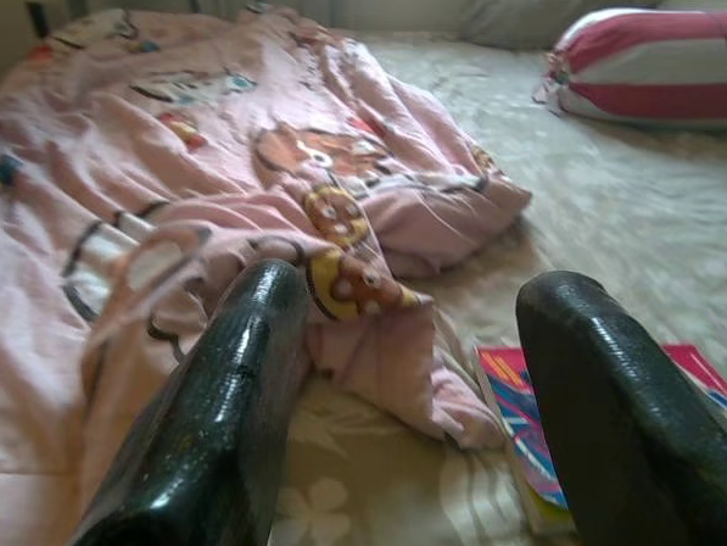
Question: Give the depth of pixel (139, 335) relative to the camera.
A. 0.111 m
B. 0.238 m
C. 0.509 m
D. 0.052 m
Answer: B

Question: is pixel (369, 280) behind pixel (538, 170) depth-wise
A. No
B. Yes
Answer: A

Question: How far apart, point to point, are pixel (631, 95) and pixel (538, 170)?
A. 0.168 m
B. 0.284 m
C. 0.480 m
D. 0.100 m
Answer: B

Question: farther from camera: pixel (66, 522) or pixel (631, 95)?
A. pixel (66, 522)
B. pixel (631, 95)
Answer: B

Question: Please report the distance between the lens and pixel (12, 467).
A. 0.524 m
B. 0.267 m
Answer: B

